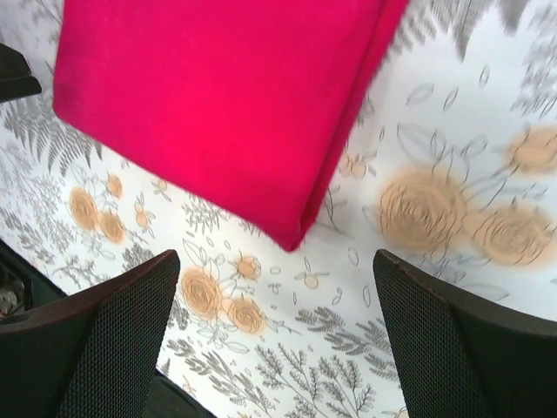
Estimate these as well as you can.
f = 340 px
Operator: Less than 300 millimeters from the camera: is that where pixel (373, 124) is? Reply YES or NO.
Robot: YES.
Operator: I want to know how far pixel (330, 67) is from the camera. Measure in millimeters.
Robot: 162 millimeters.
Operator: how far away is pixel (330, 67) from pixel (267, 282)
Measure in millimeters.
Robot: 138 millimeters.
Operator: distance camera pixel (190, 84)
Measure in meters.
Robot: 0.198 meters.
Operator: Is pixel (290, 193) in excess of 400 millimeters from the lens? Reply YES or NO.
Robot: NO.
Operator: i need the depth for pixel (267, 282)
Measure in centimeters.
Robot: 22.9 centimeters.
